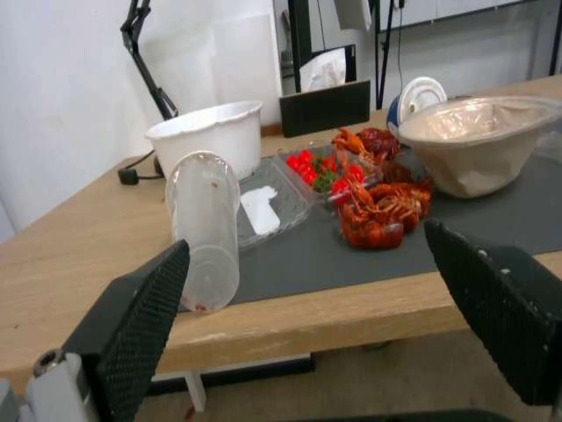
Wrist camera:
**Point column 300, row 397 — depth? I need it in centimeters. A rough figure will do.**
It's 104 cm away.

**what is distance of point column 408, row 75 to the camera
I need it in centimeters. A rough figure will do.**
Approximately 279 cm.

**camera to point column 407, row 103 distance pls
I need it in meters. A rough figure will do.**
About 0.49 m from the camera.

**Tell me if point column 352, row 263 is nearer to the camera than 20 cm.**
no

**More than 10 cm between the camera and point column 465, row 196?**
yes

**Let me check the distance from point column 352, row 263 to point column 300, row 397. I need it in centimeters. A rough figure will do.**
Approximately 89 cm.

